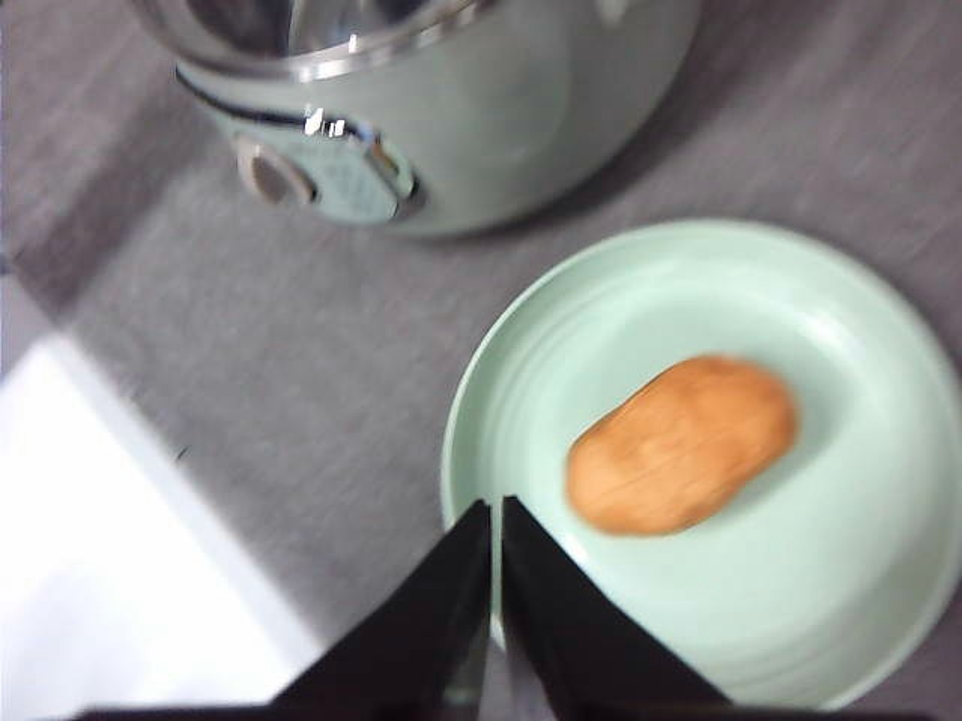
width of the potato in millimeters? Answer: 50 millimetres
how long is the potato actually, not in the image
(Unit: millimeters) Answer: 87 millimetres
